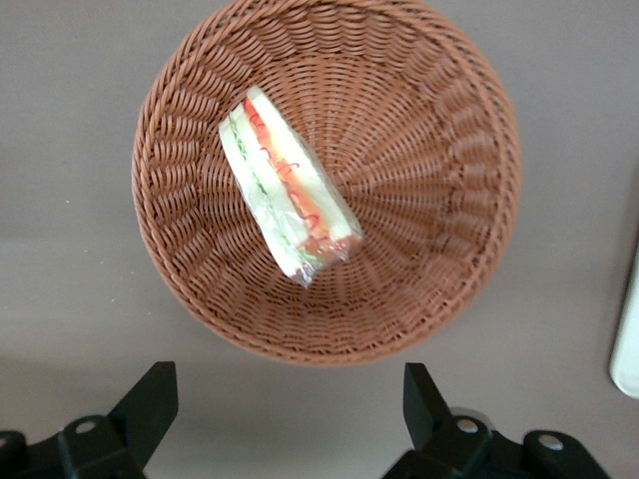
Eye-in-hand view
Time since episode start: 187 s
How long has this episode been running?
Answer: 187 seconds
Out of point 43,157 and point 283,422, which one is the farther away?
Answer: point 283,422
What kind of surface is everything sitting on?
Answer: It's a plain, smooth grey surface.
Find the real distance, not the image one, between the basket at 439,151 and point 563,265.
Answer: 17.2 cm
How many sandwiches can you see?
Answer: There is one sandwich.
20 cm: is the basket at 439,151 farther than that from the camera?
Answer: yes
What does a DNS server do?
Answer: It translates domain names into IP addresses.
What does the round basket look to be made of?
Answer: It looks like woven wicker or a wicker-like material.
